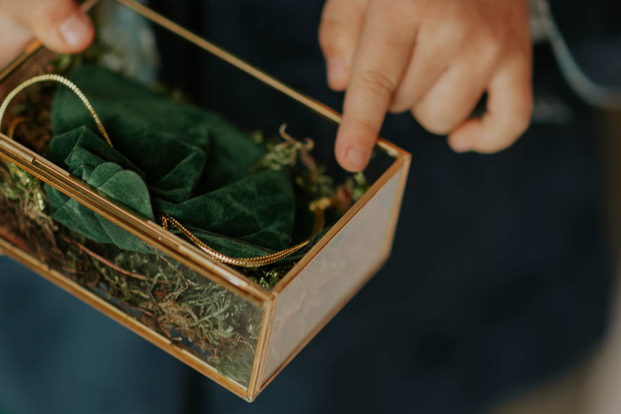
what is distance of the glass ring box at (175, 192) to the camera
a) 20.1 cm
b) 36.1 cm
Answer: b) 36.1 cm
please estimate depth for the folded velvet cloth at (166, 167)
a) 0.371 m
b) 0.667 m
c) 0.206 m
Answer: a) 0.371 m
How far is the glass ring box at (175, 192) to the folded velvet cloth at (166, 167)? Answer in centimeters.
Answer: 1.3 cm.
